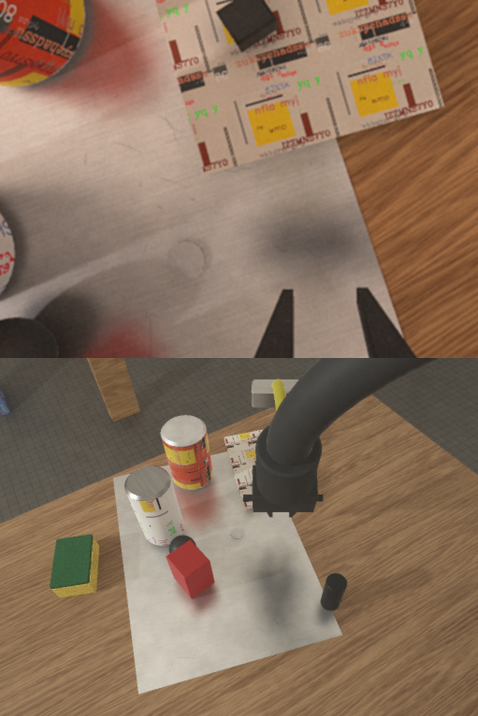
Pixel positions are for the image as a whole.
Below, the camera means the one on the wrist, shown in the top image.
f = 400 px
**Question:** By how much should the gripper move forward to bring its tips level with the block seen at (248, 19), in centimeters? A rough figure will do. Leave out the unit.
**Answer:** 6

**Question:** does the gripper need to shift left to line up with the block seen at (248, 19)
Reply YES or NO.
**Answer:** YES

